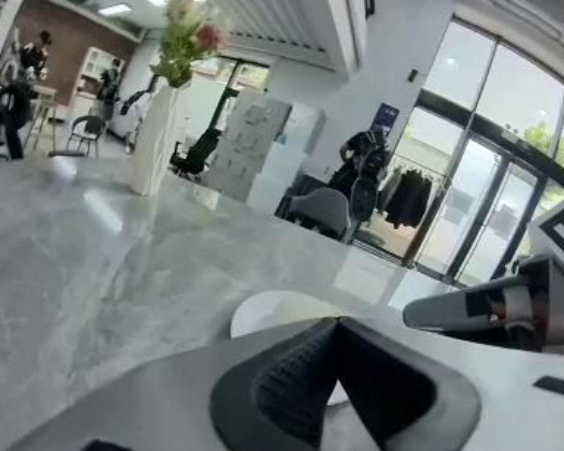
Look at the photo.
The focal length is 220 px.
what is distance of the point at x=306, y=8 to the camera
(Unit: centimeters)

198.4

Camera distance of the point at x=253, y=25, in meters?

2.876

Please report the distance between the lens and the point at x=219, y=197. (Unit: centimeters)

61.0

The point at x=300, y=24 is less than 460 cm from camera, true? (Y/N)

Y

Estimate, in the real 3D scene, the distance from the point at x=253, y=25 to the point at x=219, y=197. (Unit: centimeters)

386.6

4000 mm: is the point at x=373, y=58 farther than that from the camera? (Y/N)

N

